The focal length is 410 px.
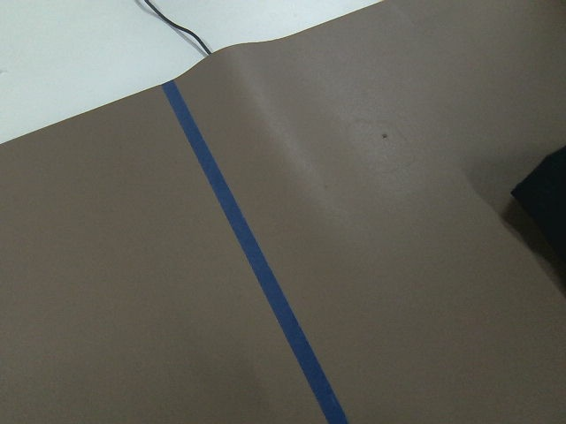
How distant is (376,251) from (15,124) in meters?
0.390

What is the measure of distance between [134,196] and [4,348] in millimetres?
115

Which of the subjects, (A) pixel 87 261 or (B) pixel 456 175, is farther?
(B) pixel 456 175

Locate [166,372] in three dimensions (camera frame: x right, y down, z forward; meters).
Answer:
(-0.065, 0.089, 0.230)

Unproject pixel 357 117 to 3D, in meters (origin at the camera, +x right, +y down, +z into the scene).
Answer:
(0.054, -0.071, 0.300)

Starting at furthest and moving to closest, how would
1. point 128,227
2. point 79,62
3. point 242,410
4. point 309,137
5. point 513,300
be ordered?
point 79,62
point 309,137
point 128,227
point 513,300
point 242,410

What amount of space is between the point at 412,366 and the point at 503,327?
0.194 ft

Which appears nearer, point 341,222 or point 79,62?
point 341,222

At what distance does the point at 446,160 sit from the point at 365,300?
0.115m

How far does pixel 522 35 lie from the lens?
33.0 centimetres

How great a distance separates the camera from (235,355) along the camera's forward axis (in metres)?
0.233

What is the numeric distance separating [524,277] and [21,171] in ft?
1.099

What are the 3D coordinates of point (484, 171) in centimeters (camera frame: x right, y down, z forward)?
(13.6, -2.9, 27.8)

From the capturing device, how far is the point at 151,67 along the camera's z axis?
1.493ft

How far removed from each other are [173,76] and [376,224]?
0.303 metres

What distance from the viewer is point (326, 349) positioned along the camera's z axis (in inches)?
9.16

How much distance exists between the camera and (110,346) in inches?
9.30

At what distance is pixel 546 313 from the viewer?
240 millimetres

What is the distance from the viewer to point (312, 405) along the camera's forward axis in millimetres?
221

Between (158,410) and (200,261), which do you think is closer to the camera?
(158,410)

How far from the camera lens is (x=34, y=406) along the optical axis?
0.733 feet

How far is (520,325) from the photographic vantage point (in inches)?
9.34

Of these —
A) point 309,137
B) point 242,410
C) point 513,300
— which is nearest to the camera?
point 242,410
